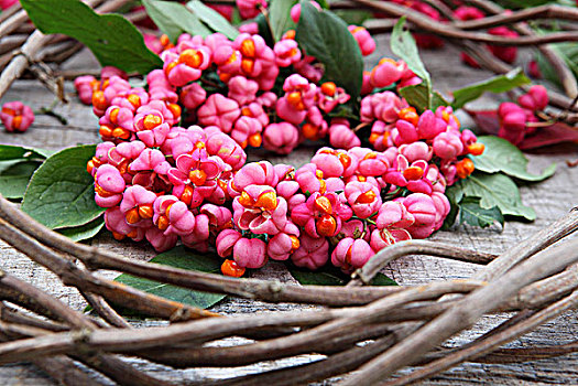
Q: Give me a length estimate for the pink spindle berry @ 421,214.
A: 14 millimetres
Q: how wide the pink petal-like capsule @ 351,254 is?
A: 13 millimetres
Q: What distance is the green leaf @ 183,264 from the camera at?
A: 271 millimetres
